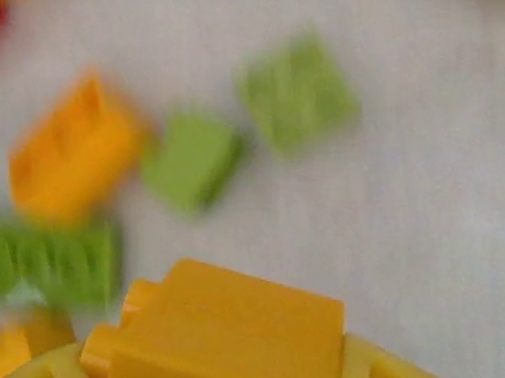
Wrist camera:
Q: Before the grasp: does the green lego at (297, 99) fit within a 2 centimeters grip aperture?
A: no
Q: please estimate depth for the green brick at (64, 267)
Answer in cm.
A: Approximately 22.9 centimeters.
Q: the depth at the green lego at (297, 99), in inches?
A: About 7.8 inches from the camera.
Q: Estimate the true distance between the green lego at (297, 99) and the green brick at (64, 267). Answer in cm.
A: Approximately 10.6 centimeters.
